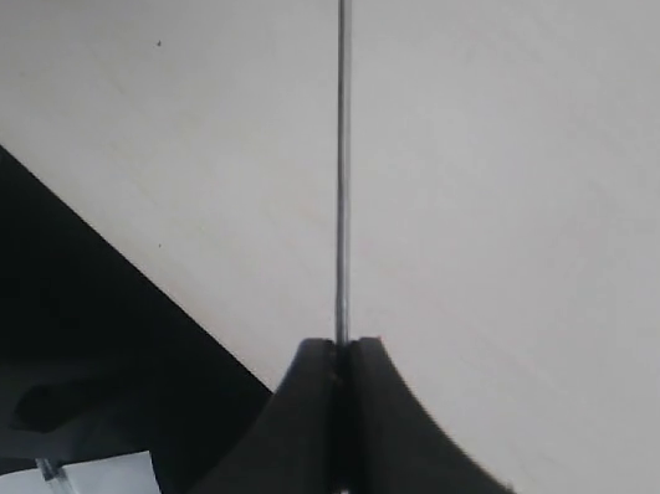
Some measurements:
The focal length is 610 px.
If you stretched a string from the spot at pixel <372, 224> straight to the spot at pixel <158, 355>, how long would it be?
Options: 6.8 cm | 12.5 cm | 3.7 cm
12.5 cm
Distance of the spot at pixel <400, 22> relative to the spot at pixel <327, 433>?
Options: 8.5 cm | 16.0 cm | 30.3 cm | 57.3 cm
16.0 cm
Is the spot at pixel <158, 355> or is the spot at pixel <400, 22> the farther one from the camera?
Options: the spot at pixel <158, 355> | the spot at pixel <400, 22>
the spot at pixel <158, 355>
Please tell me the depth of the spot at pixel <272, 204> as seen from the camera.
Options: 44.3 cm | 146.1 cm | 24.4 cm | 80.4 cm
24.4 cm
How far off is the spot at pixel <573, 382> from the spot at pixel <272, 204>?
Options: 21.9 cm | 12.8 cm
12.8 cm
Is the spot at pixel <67, 87> nearer the camera than the spot at pixel <327, 433> is?
Options: Yes | No
No
